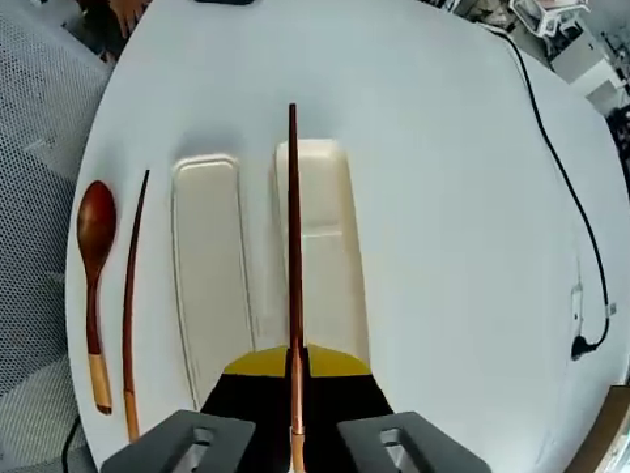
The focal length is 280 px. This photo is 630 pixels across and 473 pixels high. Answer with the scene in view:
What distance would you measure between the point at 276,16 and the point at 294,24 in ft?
0.083

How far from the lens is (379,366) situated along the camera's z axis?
0.190 m

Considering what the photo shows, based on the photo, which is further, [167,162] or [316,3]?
[316,3]

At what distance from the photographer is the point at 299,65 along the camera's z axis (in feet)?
0.735

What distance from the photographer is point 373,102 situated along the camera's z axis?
0.229 meters

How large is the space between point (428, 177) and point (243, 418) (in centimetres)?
22.5

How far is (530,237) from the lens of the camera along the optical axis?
244 mm

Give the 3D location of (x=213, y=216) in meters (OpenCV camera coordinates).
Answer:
(-0.071, -0.014, 0.187)

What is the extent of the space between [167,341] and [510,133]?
1.363ft

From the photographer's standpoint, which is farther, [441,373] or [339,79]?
[339,79]

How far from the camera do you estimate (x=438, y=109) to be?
0.803ft

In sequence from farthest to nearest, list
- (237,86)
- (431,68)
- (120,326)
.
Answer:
(431,68) → (237,86) → (120,326)

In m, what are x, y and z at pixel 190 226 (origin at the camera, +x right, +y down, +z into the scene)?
(-0.088, -0.006, 0.182)

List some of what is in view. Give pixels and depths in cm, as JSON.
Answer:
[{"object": "case", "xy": [326, 214], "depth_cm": 20.0}, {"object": "table", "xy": [433, 154], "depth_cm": 23.1}]

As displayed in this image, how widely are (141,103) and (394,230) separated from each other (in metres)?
0.244

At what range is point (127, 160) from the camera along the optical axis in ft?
0.594

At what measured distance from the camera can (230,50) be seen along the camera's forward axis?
216mm

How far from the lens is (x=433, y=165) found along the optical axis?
0.752 feet
